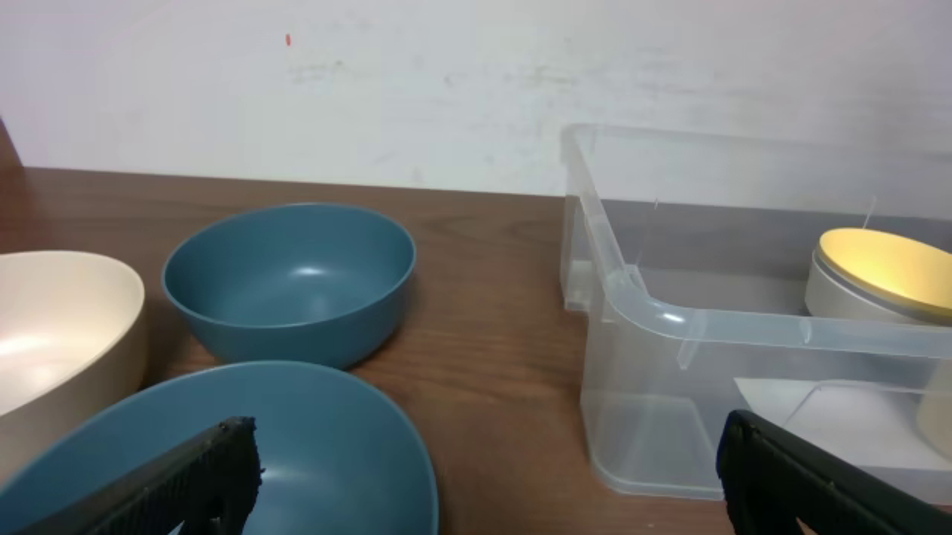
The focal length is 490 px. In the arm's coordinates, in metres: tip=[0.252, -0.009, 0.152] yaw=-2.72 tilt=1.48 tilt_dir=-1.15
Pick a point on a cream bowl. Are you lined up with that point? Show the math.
Cream bowl: at (70, 292)
Spot straight below the gripper: below the picture
Offset right in the picture ≈ -0.266 m
Offset up in the picture ≈ 0.201 m
Picture right, in the arm's axes = (cos(yaw), sin(yaw)) = (cos(-2.72), sin(-2.72)) = (-0.912, -0.409)
Picture up, in the arm's axes = (-sin(yaw), cos(yaw)) = (0.409, -0.912)
Move = offset right × picture right + offset up × picture up = -0.266 × (-0.912, -0.409) + 0.201 × (0.409, -0.912) = (0.325, -0.075) m
New position = tip + move = (0.252, -0.009) + (0.325, -0.075) = (0.577, -0.084) m
Length of the move = √(0.325² + (-0.075)²) = 0.334 m
Lined up (within 0.02 m)? 0.334 ≥ 0.02, so no
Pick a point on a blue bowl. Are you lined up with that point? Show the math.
Blue bowl: at (286, 281)
Spot straight below the gripper: below the picture
Offset right in the picture ≈ -0.150 m
Offset up in the picture ≈ 0.273 m
Picture right, in the arm's axes = (cos(yaw), sin(yaw)) = (cos(-2.72), sin(-2.72)) = (-0.912, -0.409)
Picture up, in the arm's axes = (-sin(yaw), cos(yaw)) = (0.409, -0.912)
Move = offset right × picture right + offset up × picture up = -0.150 × (-0.912, -0.409) + 0.273 × (0.409, -0.912) = (0.248, -0.188) m
New position = tip + move = (0.252, -0.009) + (0.248, -0.188) = (0.500, -0.197) m
Length of the move = √(0.248² + (-0.188)²) = 0.311 m
Lined up (within 0.02 m)? 0.311 ≥ 0.02, so no
